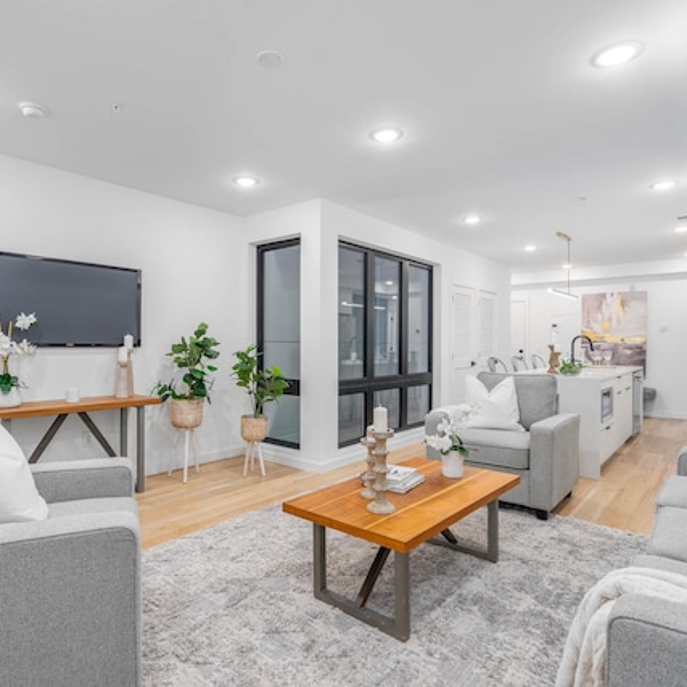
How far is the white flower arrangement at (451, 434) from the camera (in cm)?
255.4
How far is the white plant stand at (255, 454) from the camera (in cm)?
430.1
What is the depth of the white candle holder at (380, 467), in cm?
204.7
